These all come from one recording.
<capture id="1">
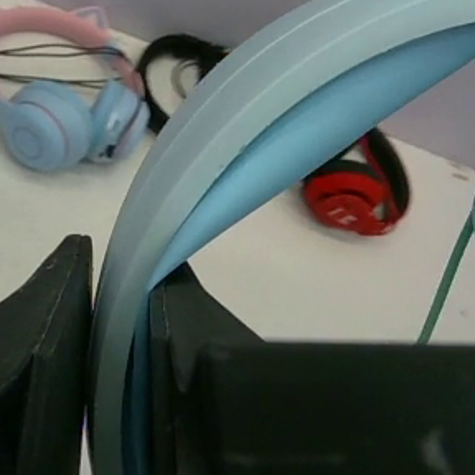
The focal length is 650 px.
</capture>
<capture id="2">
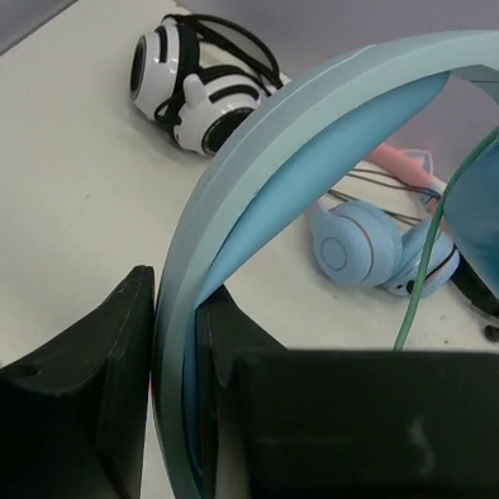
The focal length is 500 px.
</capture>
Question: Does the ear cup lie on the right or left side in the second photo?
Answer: Right.

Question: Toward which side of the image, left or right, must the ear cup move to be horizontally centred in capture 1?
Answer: Right.

